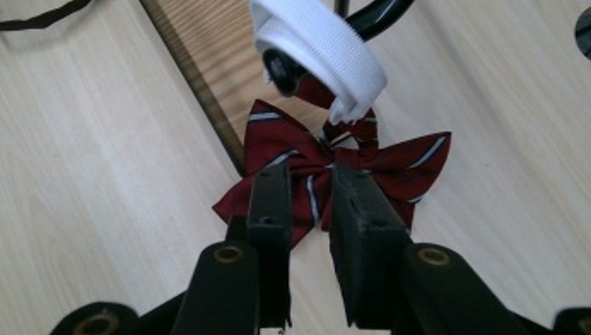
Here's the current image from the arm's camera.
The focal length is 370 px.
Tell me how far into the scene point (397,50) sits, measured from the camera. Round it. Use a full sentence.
Point (397,50) lies at roughly 0.29m from the camera.
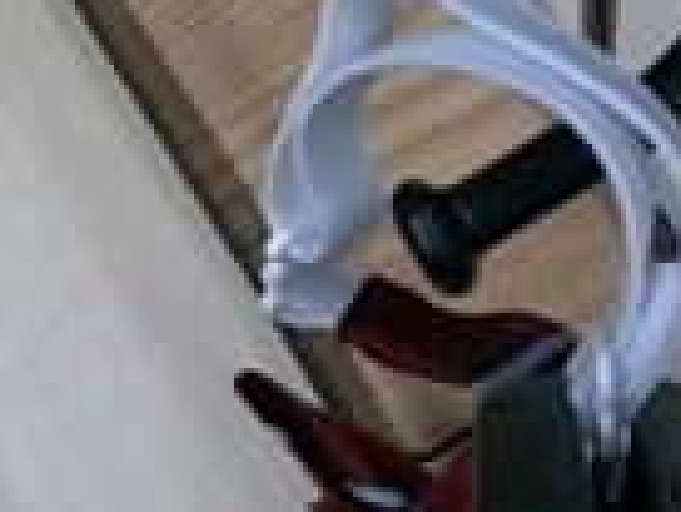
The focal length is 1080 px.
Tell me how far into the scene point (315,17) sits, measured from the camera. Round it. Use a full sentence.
Point (315,17) lies at roughly 0.31m from the camera.
